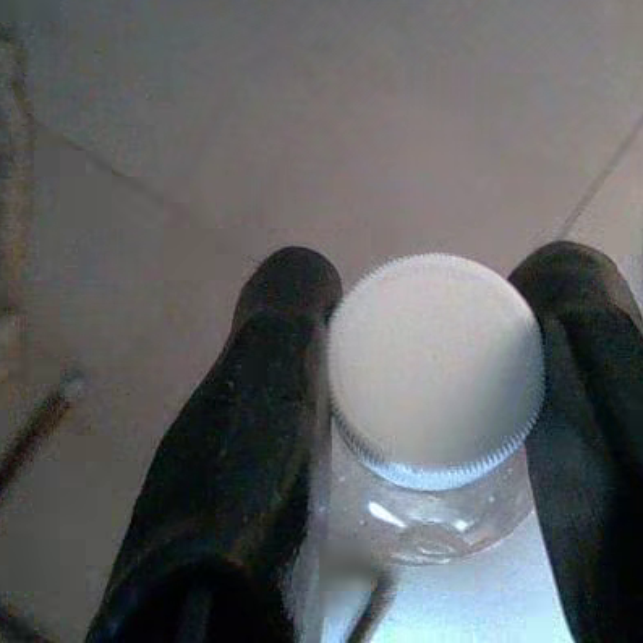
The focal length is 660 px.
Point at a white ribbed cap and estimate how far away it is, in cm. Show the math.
Pixel: (433, 339)
Opposite edges: (436, 255), (436, 489)
Size in the image = 489 - 255 = 234 px
Real size ≈ 2.9 cm
Depth = focal length * real size / size in the image = 660 * 2.9 / 234 = 8.2 cm
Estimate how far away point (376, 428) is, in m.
0.08
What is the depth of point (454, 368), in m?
0.08
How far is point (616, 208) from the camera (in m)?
0.59
